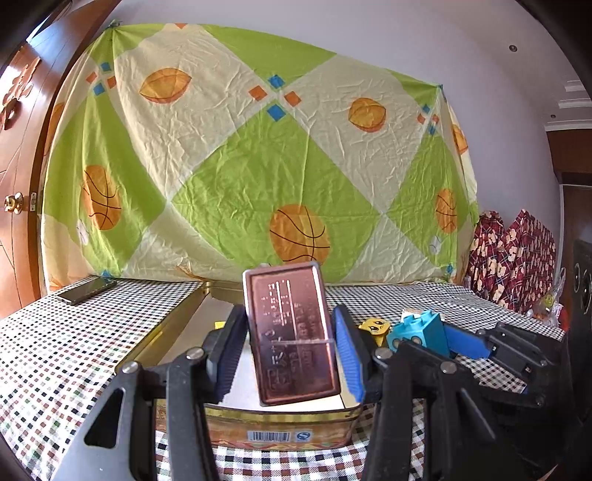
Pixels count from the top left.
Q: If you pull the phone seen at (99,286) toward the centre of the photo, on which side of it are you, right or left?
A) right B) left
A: A
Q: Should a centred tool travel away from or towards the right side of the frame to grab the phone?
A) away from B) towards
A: A
